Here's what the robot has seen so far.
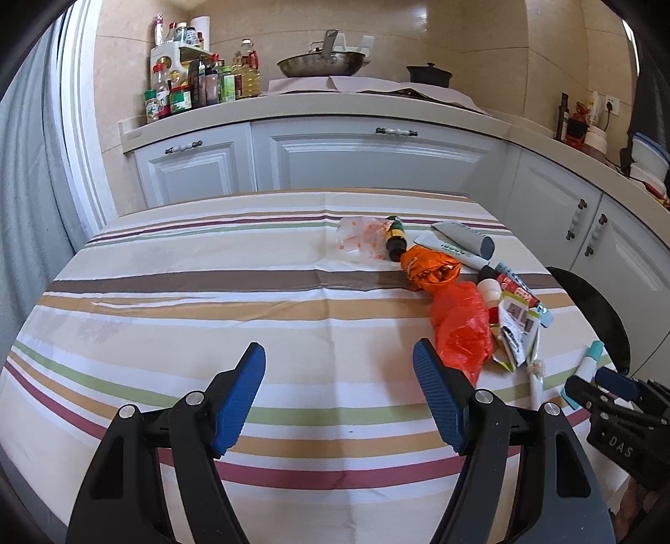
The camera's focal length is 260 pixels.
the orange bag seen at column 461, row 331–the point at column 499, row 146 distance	0.829 meters
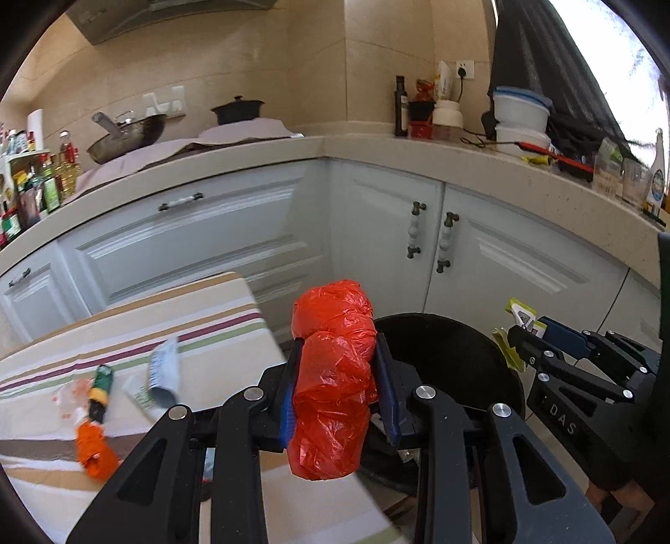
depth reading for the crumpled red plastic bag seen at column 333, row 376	0.091 meters
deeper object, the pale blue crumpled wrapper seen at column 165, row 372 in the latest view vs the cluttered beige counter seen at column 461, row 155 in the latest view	the cluttered beige counter
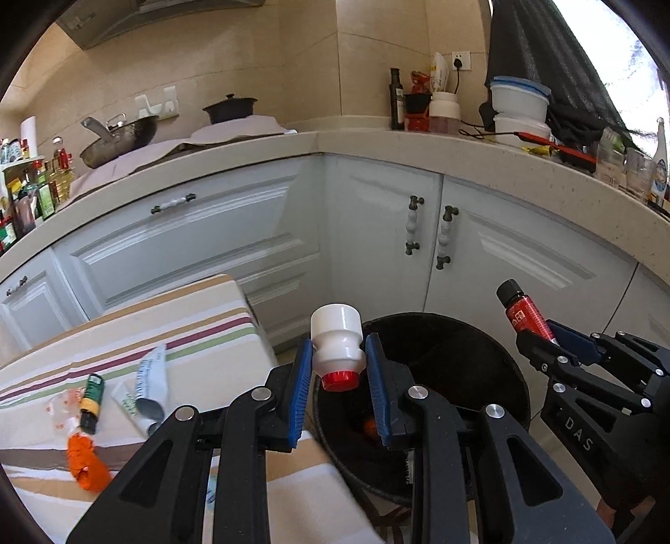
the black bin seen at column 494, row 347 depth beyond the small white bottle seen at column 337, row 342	0.195 meters
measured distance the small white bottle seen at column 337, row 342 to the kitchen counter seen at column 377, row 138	0.452 meters
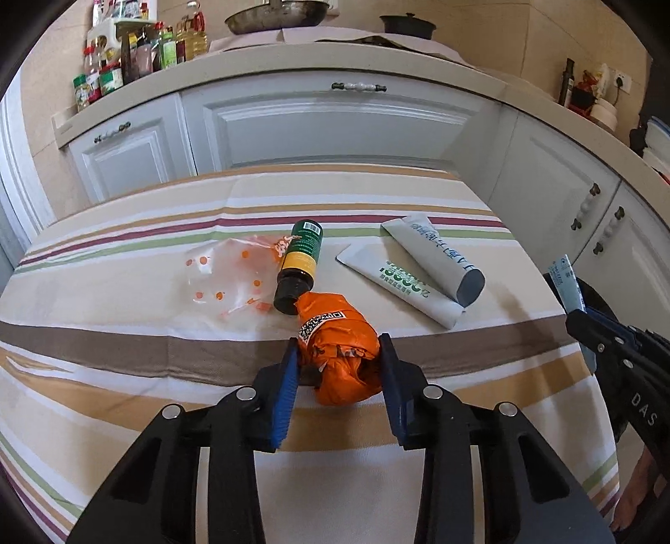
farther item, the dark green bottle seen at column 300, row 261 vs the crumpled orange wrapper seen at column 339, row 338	the dark green bottle
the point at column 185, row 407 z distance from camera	0.108 meters
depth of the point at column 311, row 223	0.180 meters
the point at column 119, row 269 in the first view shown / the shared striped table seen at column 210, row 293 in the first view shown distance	0.176 meters
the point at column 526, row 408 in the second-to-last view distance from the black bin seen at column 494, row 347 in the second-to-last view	0.108 meters
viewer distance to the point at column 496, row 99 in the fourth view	0.460 meters
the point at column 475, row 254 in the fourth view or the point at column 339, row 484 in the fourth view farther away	the point at column 475, row 254 in the fourth view
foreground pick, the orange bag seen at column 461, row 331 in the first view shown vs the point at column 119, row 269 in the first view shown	the orange bag seen at column 461, row 331 in the first view shown
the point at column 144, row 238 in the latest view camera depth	0.198 meters
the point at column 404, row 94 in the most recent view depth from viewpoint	0.463 meters
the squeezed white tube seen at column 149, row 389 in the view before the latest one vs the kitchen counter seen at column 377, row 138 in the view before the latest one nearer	the squeezed white tube
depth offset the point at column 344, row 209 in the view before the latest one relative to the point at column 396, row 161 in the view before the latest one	0.248 meters
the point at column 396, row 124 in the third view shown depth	0.748 meters
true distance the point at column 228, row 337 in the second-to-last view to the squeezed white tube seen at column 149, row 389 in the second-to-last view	0.109 meters
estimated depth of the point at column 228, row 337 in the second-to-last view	0.257 meters
